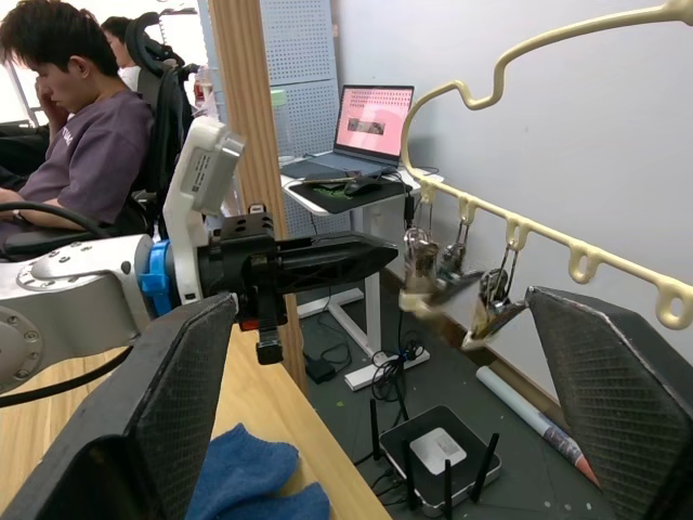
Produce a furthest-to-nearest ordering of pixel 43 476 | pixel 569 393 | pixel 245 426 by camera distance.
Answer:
1. pixel 245 426
2. pixel 569 393
3. pixel 43 476

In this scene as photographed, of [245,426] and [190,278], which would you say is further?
[245,426]

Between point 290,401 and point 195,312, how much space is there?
0.400 metres

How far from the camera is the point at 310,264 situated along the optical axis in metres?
0.239

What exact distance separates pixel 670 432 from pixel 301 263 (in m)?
0.194

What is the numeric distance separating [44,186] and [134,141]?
0.825 ft

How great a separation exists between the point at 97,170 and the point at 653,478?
1.133 m

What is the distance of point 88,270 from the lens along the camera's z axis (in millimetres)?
219

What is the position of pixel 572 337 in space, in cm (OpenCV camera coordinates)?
(4.6, 1.6, 8.6)

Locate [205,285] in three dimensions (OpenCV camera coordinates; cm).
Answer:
(-7.6, 1.5, 22.8)

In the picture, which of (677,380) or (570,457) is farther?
(570,457)

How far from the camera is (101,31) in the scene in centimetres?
103.8

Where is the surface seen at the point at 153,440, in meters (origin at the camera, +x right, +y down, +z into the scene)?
(-0.029, 0.027, 0.063)

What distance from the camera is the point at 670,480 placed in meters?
0.062

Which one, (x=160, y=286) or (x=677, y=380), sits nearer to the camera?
(x=677, y=380)

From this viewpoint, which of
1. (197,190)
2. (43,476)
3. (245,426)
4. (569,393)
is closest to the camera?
(43,476)

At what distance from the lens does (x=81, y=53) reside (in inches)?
39.62

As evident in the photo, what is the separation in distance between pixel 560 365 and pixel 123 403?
0.085m

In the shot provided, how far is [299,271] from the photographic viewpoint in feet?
0.786

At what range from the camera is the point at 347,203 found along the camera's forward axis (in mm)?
1030

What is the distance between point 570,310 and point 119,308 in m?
0.222

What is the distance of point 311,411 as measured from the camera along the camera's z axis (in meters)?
0.444

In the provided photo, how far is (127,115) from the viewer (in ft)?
3.358
